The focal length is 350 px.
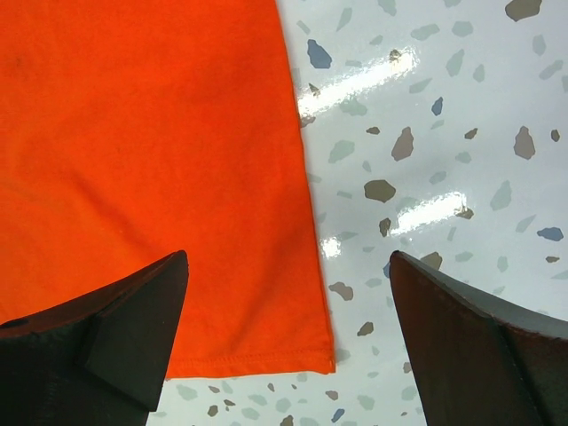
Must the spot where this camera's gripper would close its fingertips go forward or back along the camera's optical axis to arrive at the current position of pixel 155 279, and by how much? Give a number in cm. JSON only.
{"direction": "back", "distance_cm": 3.6}

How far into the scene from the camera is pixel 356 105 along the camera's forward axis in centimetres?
23.2

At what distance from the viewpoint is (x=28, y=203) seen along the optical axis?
290 millimetres

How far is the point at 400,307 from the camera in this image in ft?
0.445

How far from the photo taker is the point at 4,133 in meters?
0.280

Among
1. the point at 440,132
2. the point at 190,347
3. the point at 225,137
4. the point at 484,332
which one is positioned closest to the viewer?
the point at 484,332

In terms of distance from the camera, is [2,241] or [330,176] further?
[2,241]

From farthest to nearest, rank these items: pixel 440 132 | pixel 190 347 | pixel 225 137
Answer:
pixel 190 347 > pixel 225 137 > pixel 440 132

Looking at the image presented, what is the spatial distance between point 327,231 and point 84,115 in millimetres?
205

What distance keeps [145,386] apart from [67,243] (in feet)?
0.783

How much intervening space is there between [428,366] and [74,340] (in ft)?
0.321

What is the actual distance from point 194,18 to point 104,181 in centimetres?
14.0

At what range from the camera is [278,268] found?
0.873 feet

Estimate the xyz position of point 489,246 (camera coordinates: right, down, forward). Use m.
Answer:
(0.136, 0.019, 0.237)

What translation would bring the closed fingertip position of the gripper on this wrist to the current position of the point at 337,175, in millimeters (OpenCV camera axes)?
(34, -48, 96)

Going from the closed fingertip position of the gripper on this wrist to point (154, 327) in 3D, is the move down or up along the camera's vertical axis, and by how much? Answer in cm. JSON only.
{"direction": "down", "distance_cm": 1.8}

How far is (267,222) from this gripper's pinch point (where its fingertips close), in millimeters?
112

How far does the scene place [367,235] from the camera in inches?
9.87

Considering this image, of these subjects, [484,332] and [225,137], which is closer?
[484,332]

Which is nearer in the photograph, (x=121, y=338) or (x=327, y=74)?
(x=121, y=338)

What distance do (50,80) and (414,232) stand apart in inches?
11.57

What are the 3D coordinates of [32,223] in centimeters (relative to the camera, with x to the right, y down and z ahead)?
(-22.1, 0.4, 29.4)

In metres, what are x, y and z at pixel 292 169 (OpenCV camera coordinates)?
(0.001, -0.034, 0.247)

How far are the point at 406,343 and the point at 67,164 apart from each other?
0.281 meters

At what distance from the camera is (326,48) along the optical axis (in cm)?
22.8

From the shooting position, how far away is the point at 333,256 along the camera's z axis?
25.9cm

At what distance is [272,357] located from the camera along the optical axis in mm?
285
